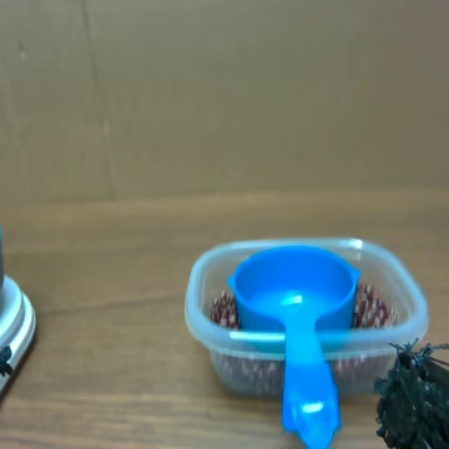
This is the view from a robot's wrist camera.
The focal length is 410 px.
<question>fingers to the blue scoop at pixel <293, 282> how far</question>
<answer>The gap from the gripper tips to the blue scoop at pixel <293, 282> is around 0.254 m.</answer>
